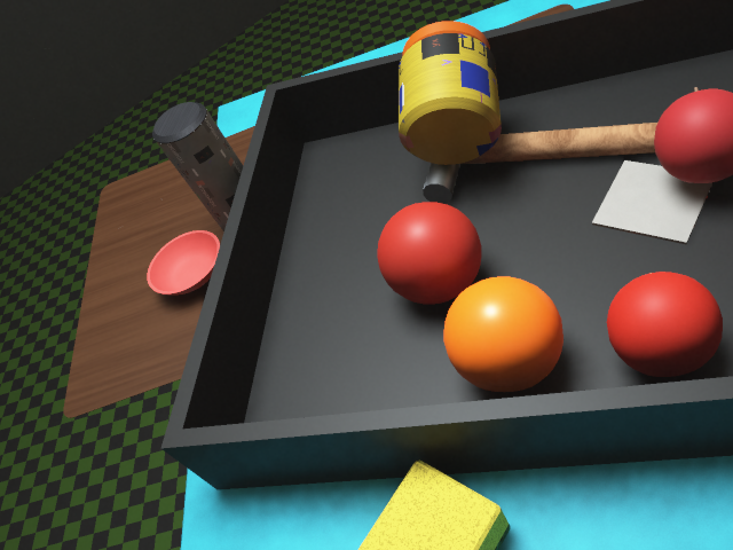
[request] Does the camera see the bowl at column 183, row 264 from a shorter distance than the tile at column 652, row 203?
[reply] nope
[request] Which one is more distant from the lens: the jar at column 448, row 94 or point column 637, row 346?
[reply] the jar at column 448, row 94
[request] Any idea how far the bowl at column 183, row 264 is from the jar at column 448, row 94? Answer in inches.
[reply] 13 inches
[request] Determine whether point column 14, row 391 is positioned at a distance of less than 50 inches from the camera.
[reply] nope
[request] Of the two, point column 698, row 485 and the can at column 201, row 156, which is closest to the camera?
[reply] point column 698, row 485
